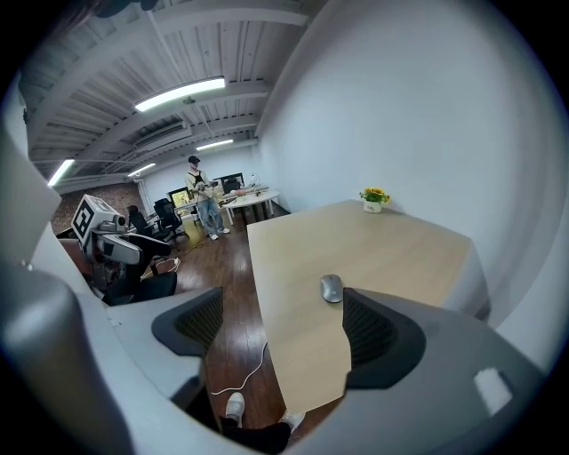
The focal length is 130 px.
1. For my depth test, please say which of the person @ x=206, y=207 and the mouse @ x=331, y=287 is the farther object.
The person.
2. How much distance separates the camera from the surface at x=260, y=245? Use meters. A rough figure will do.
Around 0.7 metres.
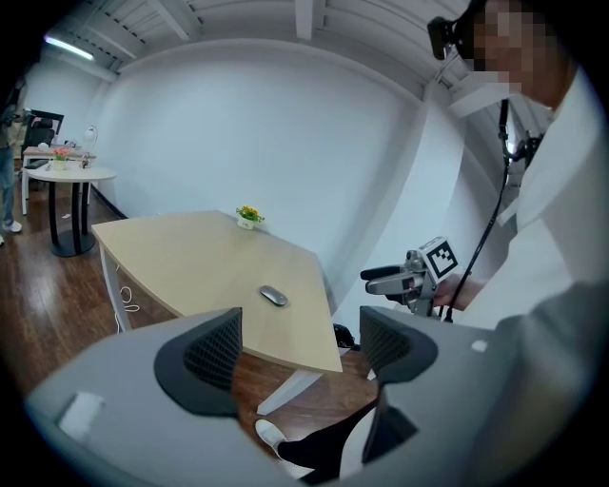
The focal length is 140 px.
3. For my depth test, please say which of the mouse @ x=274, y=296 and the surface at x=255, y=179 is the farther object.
The surface at x=255, y=179.
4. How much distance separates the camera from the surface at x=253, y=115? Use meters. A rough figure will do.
Around 1.0 metres.
